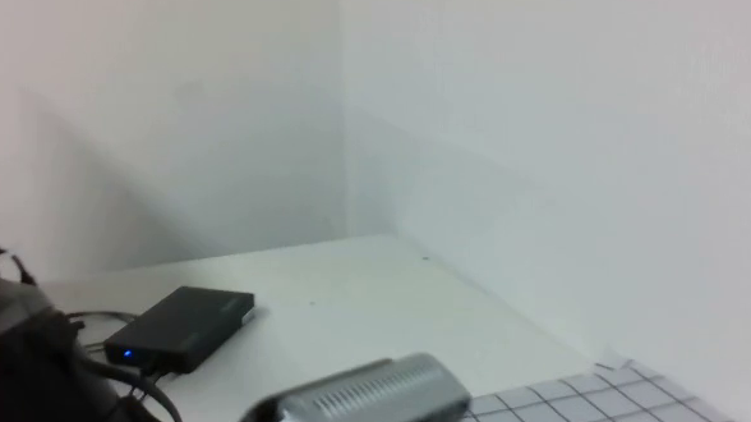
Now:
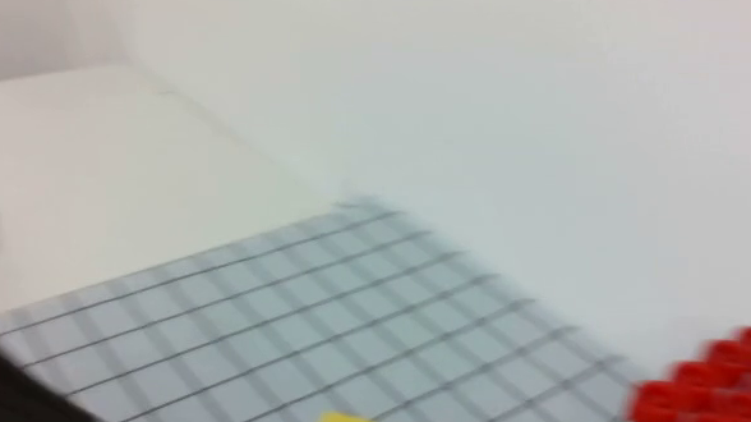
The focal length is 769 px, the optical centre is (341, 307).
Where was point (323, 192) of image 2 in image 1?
[585, 352]
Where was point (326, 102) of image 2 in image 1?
[593, 269]
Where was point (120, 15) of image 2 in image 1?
[399, 194]
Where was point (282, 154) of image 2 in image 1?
[544, 315]
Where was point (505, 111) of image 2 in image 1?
out of view
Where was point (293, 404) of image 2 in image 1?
out of view
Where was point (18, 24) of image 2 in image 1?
[313, 202]
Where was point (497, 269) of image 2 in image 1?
out of view
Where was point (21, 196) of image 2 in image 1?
[313, 341]
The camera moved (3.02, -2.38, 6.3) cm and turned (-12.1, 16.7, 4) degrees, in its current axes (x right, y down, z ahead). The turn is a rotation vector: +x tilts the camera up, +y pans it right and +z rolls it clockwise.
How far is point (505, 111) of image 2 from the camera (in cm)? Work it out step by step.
Match in image 1: out of view, so can't triangulate
Depth ≈ 62.2 cm
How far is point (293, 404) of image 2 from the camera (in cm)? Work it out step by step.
Match in image 1: out of view, so can't triangulate
Depth ≈ 56.1 cm
